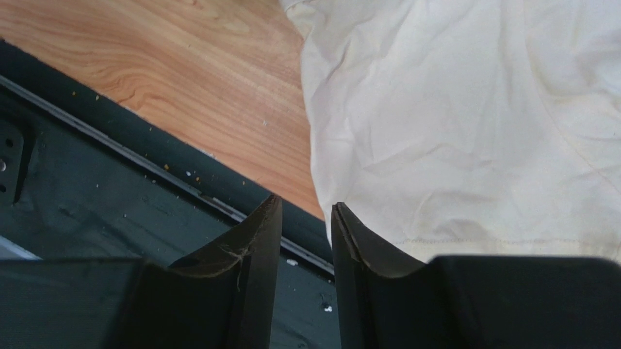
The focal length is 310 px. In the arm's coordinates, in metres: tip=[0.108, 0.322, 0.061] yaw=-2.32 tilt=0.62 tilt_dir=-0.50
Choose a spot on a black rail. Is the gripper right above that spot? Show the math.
Black rail: pixel (109, 196)
Where the gripper would land: (320, 178)
Offset right in the image ≈ -0.156 m
Offset up in the image ≈ -0.020 m
Image right, in the arm's axes = (cos(yaw), sin(yaw)) = (cos(-2.32), sin(-2.32)) = (-0.681, -0.732)
Image up, in the arm's axes = (-sin(yaw), cos(yaw)) = (0.732, -0.681)
Move = offset right × image right + offset up × image up = -0.156 × (-0.681, -0.732) + (-0.020) × (0.732, -0.681) = (0.092, 0.128) m
Target = tip + move = (0.108, 0.322) + (0.092, 0.128) = (0.200, 0.450) m
Distance to move = √(0.092² + 0.128²) = 0.158 m
Lined up (within 0.02 m)? 0.158 ≥ 0.02, so no
